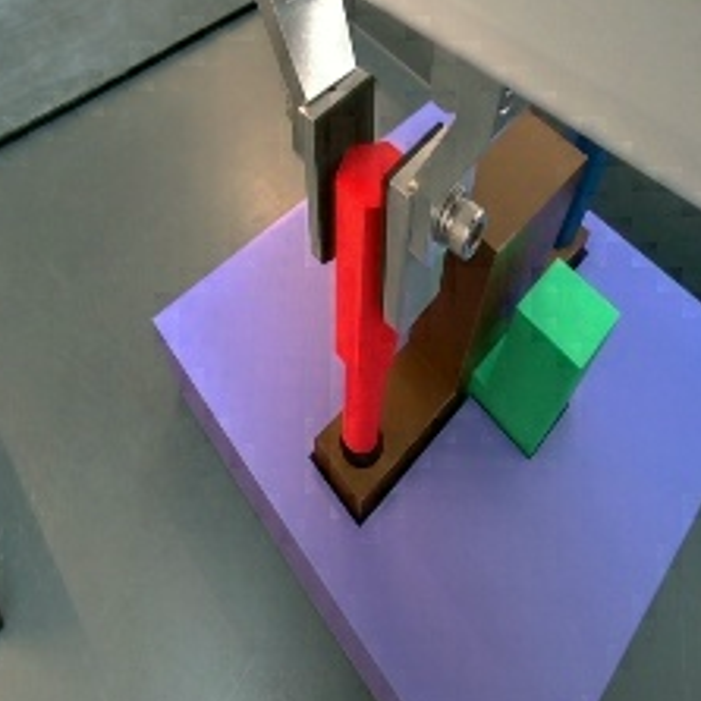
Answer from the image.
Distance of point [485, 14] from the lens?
Approximately 7.0cm.
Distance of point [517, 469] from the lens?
Approximately 22.3cm.
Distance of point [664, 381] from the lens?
Approximately 24.7cm.
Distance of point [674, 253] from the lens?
Approximately 33.7cm.
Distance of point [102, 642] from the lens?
Approximately 23.3cm.
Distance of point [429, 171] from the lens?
Approximately 11.5cm.
